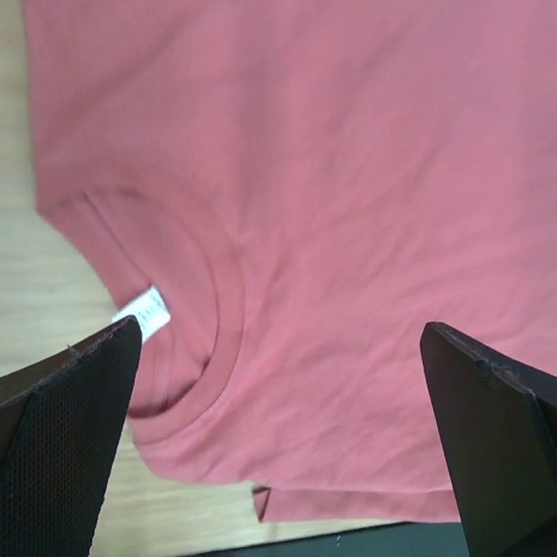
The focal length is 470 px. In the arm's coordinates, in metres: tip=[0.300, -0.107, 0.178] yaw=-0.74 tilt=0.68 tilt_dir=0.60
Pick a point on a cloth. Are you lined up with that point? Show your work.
Cloth: pixel (335, 166)
Going straight down, the gripper lands at: (238, 242)
Error right in the picture ≈ 0.066 m
Error up in the picture ≈ 0.051 m
Picture right, in the arm's axes = (cos(yaw), sin(yaw)) = (cos(-0.74), sin(-0.74)) = (0.738, -0.674)
Picture up, in the arm's axes = (-sin(yaw), cos(yaw)) = (0.674, 0.738)
Move = error right · picture right + error up · picture up = 0.066 · (0.738, -0.674) + 0.051 · (0.674, 0.738) = (0.083, -0.007) m
Goal = tip + move = (0.300, -0.107) + (0.083, -0.007) = (0.383, -0.114) m
Length of the move = √(0.083² + (-0.007)²) = 0.083 m
Lined up (within 0.02 m)? 0.083 ≥ 0.02, so no
